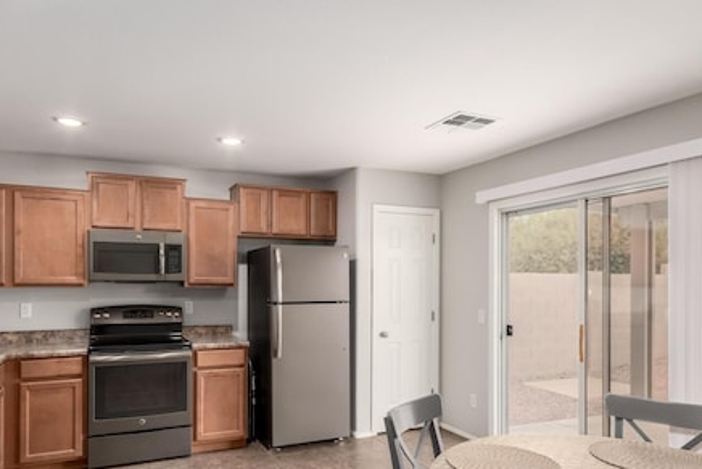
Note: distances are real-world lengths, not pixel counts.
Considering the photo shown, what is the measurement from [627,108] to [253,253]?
9.73ft

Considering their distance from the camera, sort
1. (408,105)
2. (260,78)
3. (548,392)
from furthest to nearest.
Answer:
(548,392) → (408,105) → (260,78)

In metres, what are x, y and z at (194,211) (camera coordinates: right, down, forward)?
(-1.37, -0.19, 4.18)

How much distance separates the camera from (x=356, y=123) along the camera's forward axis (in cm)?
330

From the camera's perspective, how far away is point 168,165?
4.37m

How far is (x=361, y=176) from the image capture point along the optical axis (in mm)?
4522

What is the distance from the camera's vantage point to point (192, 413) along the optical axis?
3750 millimetres

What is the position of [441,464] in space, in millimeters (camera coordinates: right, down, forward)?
(317, 818, 1712)

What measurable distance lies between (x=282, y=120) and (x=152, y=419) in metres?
2.45

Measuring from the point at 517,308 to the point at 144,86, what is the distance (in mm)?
3245

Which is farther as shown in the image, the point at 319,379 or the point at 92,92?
the point at 319,379

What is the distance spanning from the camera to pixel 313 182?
16.5 ft

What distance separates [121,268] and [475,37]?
3.12 metres

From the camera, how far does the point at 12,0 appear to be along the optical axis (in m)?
1.78

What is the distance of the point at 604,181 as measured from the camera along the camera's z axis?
341 centimetres

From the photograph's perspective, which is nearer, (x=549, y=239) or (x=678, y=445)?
(x=678, y=445)

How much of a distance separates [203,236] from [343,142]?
58.4 inches

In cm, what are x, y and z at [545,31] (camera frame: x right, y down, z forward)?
(79, -83, 217)

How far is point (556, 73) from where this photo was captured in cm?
259

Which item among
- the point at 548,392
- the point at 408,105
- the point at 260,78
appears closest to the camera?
the point at 260,78

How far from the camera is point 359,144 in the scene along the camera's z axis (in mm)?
3800

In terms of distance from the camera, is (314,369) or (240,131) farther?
(314,369)

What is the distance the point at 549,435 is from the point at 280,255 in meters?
2.50
